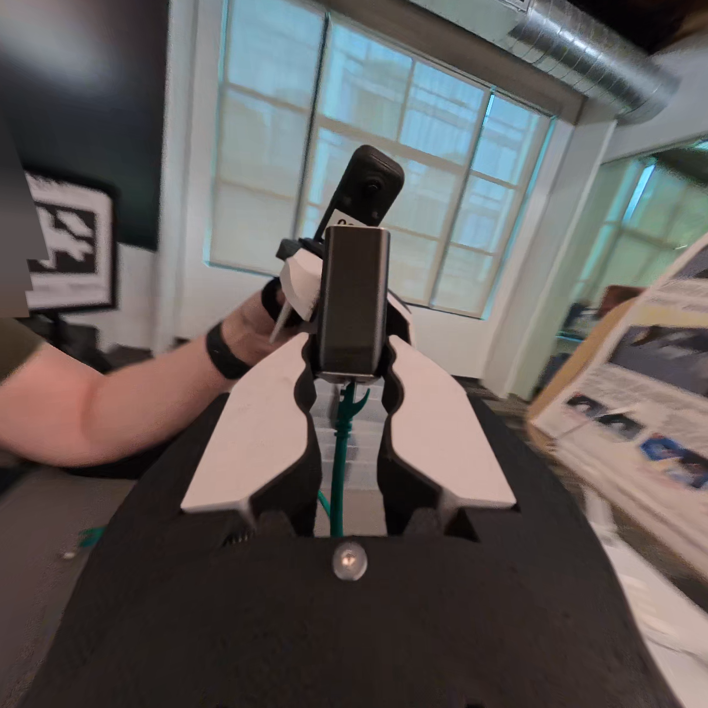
### How far off is the point at (700, 219) from whoever took this picture (metres)?
about 3.70 metres

### How far off is the point at (566, 127) from whoever took this picture (metres)?
about 2.89 metres

### How far off is the point at (255, 269) from whoever took this picture (metres)?
about 2.75 metres

### How far off is the point at (368, 214) from whoever took this picture (metres)?
about 0.25 metres

### How far off is the point at (666, 61) from whoever took this picture (metres)?
about 2.35 metres

